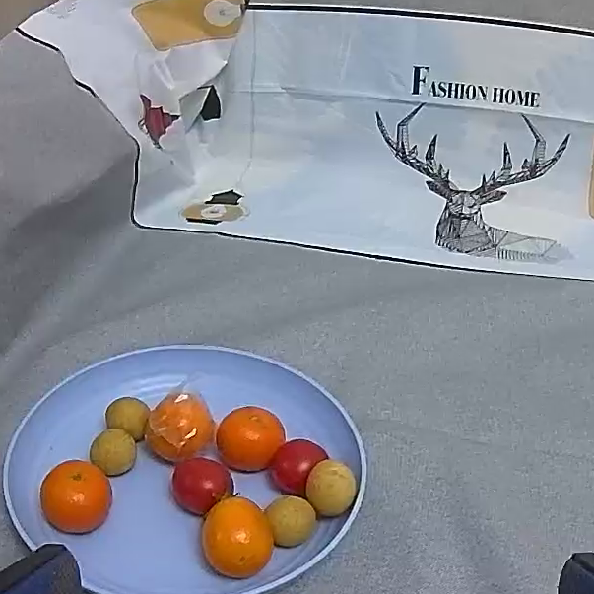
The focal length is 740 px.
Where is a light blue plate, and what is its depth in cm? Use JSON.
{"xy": [33, 431], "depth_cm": 40.4}
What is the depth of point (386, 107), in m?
0.703
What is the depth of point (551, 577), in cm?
37.0
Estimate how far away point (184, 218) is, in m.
0.668
